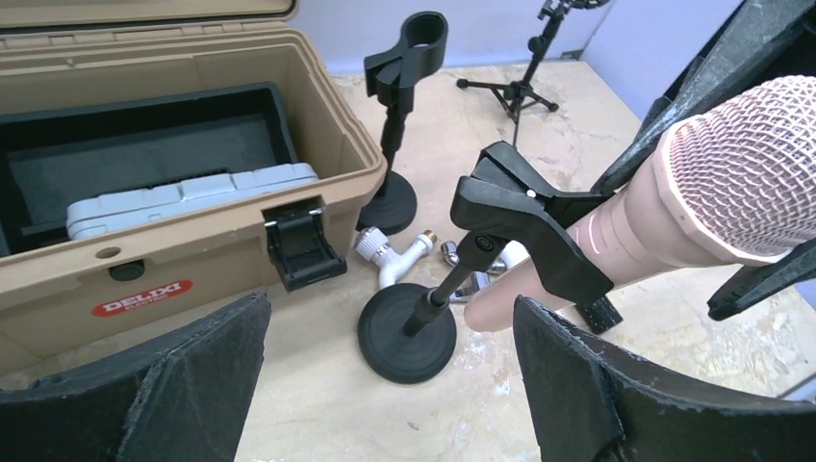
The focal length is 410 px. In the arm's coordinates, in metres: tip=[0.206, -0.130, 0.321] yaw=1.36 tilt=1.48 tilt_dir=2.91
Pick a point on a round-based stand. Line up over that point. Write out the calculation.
Round-based stand: at (406, 358)
Going straight down, the gripper lands at: (341, 448)
Error right in the image ≈ 0.060 m
Error up in the image ≈ 0.086 m
Image right, in the arm's axes = (cos(yaw), sin(yaw)) = (cos(1.36), sin(1.36)) = (0.209, 0.978)
Image up, in the arm's axes = (-sin(yaw), cos(yaw)) = (-0.978, 0.209)
Move = error right × image right + error up × image up = 0.060 × (0.209, 0.978) + 0.086 × (-0.978, 0.209) = (-0.072, 0.077) m
Goal = tip + move = (0.206, -0.130) + (-0.072, 0.077) = (0.134, -0.053) m
Length of the move = √((-0.072)² + 0.077²) = 0.105 m
Lined up before the move (within 0.02 m)? 0.105 ≥ 0.02, so no
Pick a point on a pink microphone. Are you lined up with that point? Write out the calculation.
Pink microphone: at (712, 207)
Going straight down, the gripper lands at: (341, 448)
Error right in the image ≈ 0.080 m
Error up in the image ≈ 0.004 m
Image right, in the arm's axes = (cos(yaw), sin(yaw)) = (cos(1.36), sin(1.36)) = (0.209, 0.978)
Image up, in the arm's axes = (-sin(yaw), cos(yaw)) = (-0.978, 0.209)
Move = error right × image right + error up × image up = 0.080 × (0.209, 0.978) + 0.004 × (-0.978, 0.209) = (0.013, 0.079) m
Goal = tip + move = (0.206, -0.130) + (0.013, 0.079) = (0.219, -0.051) m
Length of the move = √(0.013² + 0.079²) = 0.080 m
Lined up (within 0.02 m)? 0.080 ≥ 0.02, so no
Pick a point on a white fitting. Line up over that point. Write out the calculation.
White fitting: at (375, 249)
Going straight down, the gripper lands at: (341, 448)
Error right in the image ≈ 0.019 m
Error up in the image ≈ 0.210 m
Image right, in the arm's axes = (cos(yaw), sin(yaw)) = (cos(1.36), sin(1.36)) = (0.209, 0.978)
Image up, in the arm's axes = (-sin(yaw), cos(yaw)) = (-0.978, 0.209)
Move = error right × image right + error up × image up = 0.019 × (0.209, 0.978) + 0.210 × (-0.978, 0.209) = (-0.201, 0.062) m
Goal = tip + move = (0.206, -0.130) + (-0.201, 0.062) = (0.005, -0.068) m
Length of the move = √((-0.201)² + 0.062²) = 0.210 m
Lined up before the move (within 0.02 m)? 0.210 ≥ 0.02, so no
